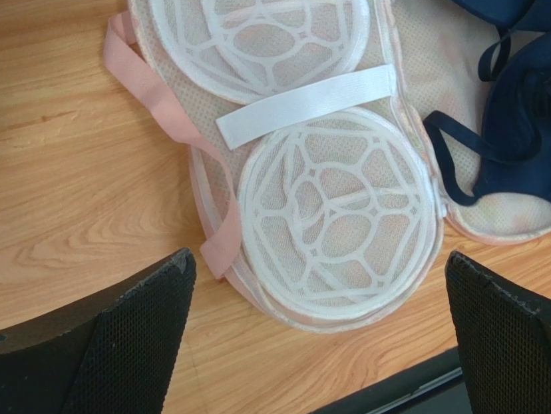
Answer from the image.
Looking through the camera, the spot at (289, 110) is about 29 centimetres away.
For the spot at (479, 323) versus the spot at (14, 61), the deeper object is the spot at (14, 61).
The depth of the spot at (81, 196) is 30 centimetres.
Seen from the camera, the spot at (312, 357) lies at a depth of 32 centimetres.
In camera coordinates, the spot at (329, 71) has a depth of 31 centimetres.
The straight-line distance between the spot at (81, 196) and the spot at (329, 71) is 19 centimetres.
